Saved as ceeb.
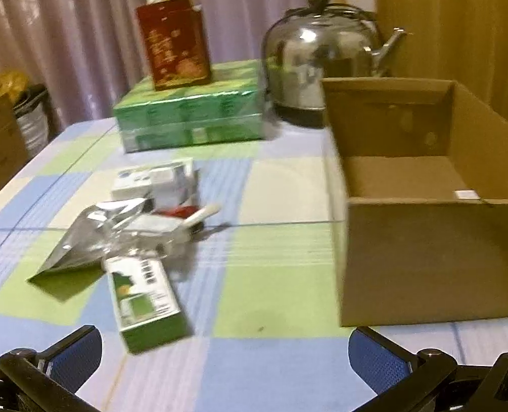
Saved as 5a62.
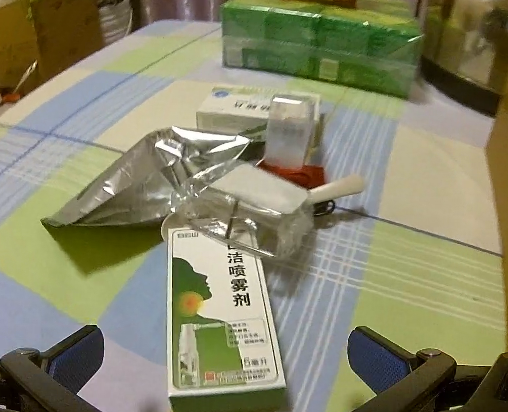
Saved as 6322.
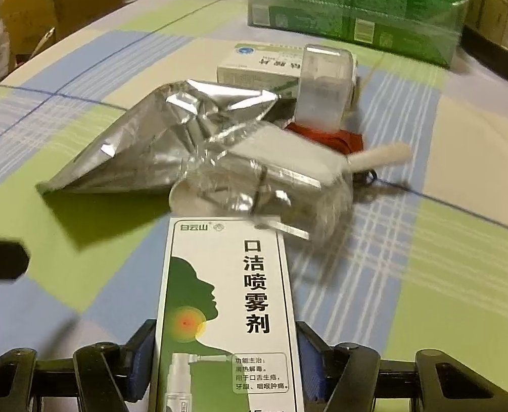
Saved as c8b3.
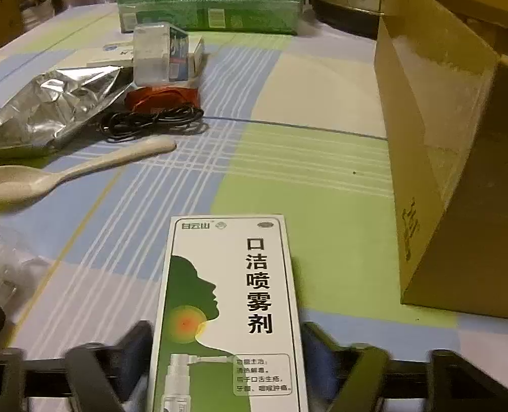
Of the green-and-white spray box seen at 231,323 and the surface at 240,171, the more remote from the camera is the surface at 240,171.
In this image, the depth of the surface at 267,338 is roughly 120 mm.
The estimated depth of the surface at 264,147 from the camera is 280 mm.
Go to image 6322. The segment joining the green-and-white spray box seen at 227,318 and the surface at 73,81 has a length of 350 mm.
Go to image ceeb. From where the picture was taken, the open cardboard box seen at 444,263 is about 263 mm away.
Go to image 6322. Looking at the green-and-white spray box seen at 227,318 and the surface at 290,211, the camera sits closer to the green-and-white spray box seen at 227,318.
